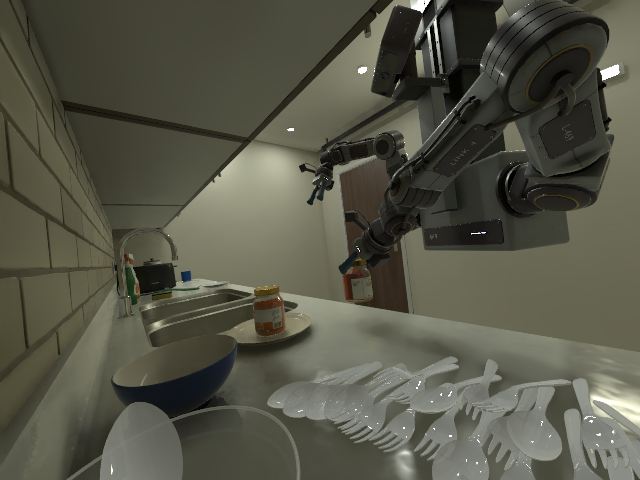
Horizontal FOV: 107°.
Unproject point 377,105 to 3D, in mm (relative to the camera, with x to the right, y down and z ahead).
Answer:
(591, -1382, 2461)

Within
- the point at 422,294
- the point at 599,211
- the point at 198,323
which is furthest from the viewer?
the point at 422,294

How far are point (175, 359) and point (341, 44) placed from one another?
22.73 inches

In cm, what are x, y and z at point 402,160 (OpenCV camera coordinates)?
(27.2, -26.2, 78.8)

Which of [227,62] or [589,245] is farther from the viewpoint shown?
[589,245]

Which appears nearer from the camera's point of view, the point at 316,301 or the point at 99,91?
the point at 99,91

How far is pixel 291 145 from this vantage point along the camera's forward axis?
10.467ft

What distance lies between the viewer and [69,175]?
45.6cm

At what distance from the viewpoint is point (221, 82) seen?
444mm

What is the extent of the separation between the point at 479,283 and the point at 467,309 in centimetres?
26.3

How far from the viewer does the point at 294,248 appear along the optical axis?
123.20 inches

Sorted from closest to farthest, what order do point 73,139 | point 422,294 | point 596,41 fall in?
point 596,41
point 73,139
point 422,294

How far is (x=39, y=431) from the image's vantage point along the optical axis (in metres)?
0.177

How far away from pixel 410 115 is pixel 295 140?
139.0 centimetres

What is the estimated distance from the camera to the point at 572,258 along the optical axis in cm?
158.4

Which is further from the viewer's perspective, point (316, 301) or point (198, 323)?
point (198, 323)

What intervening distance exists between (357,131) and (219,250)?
2110 millimetres

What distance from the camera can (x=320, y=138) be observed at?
3079mm

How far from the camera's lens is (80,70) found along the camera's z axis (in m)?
0.382

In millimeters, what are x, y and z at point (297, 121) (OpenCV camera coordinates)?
(-244, -1285, 2596)

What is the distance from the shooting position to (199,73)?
1.365ft

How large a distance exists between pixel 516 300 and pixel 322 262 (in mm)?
2156

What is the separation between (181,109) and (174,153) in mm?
249
